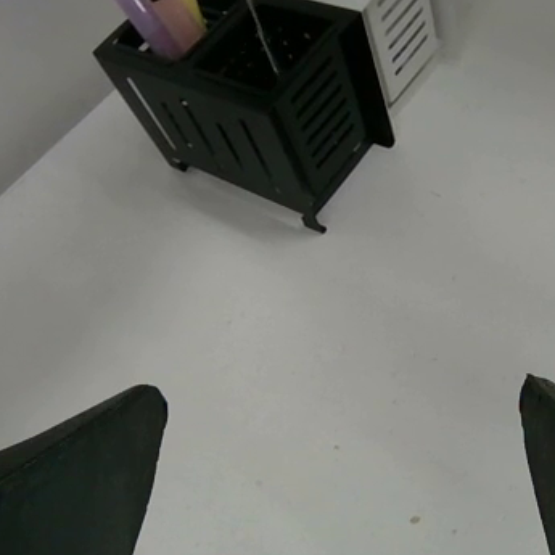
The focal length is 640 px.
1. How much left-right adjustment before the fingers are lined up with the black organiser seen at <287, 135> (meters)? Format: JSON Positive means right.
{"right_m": -0.046}
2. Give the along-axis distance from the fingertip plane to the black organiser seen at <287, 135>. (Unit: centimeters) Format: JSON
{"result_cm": 29.5}
